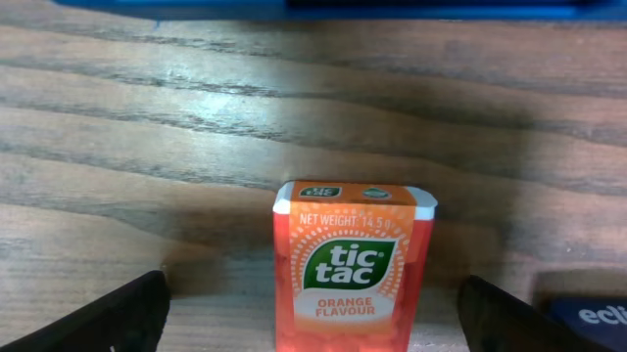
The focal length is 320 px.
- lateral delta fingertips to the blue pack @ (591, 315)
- Right by 3.2 inches
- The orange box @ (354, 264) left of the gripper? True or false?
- False
